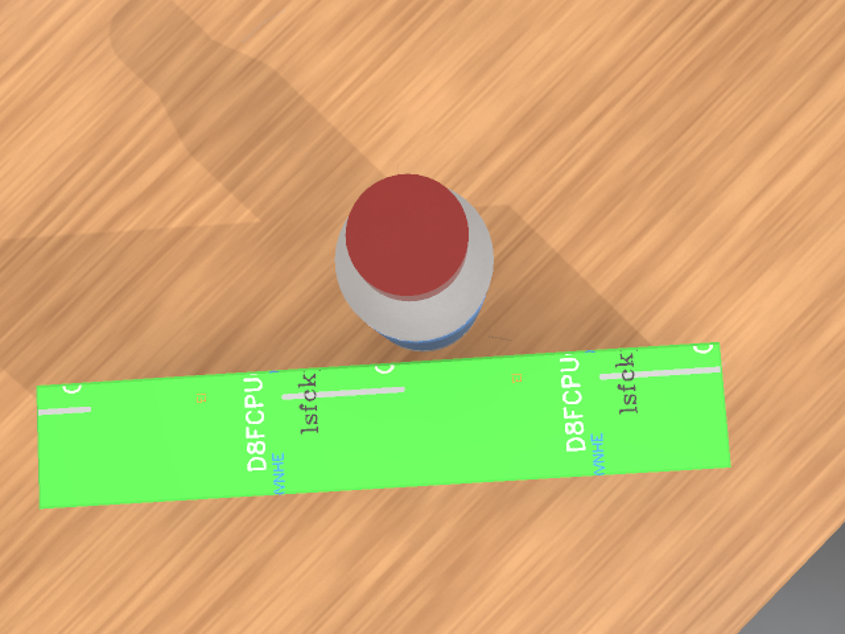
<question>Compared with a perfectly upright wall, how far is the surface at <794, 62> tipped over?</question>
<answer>90°</answer>
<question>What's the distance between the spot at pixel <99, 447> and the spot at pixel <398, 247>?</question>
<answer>12.1 cm</answer>
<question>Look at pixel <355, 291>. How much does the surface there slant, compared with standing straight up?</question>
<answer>21°</answer>
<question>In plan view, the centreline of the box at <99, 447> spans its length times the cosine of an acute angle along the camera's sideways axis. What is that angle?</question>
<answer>4°</answer>
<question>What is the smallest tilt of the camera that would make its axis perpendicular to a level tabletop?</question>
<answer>5°</answer>
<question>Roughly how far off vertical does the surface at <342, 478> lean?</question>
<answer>90°</answer>
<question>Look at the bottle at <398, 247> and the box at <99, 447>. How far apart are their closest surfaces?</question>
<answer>0.6 cm</answer>
